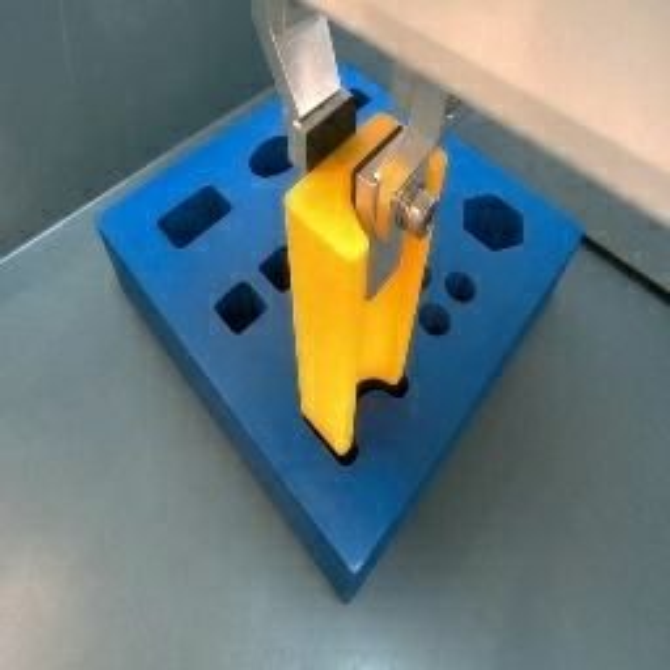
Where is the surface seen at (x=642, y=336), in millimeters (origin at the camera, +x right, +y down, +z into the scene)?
(229, 1, 293)

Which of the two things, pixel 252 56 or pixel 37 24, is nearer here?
pixel 37 24

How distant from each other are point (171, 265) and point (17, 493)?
5.09 inches

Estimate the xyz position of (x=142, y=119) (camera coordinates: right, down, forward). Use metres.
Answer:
(-0.161, -0.141, 0.353)

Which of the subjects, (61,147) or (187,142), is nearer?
(61,147)

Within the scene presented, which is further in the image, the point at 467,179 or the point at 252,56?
the point at 252,56

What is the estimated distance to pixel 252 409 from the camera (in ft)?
0.66

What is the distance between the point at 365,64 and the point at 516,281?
26.3cm

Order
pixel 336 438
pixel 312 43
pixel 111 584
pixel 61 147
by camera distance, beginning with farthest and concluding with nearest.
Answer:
pixel 61 147, pixel 111 584, pixel 336 438, pixel 312 43

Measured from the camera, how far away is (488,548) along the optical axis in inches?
8.77

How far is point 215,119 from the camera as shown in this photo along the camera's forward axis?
40.2cm

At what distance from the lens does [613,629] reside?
0.676ft

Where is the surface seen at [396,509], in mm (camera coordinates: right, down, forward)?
(31, 58, 182)

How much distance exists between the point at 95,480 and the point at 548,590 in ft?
0.83

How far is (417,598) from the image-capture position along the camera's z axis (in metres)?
0.21

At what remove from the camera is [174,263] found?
245mm

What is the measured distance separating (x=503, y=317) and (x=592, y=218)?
16.0 centimetres

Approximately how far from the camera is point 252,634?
201mm

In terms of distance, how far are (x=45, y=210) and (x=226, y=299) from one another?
0.648ft

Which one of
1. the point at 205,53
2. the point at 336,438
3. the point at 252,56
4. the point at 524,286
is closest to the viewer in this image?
the point at 336,438

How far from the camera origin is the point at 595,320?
0.979 ft

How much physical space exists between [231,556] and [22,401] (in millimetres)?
157

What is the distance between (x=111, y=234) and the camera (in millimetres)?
257
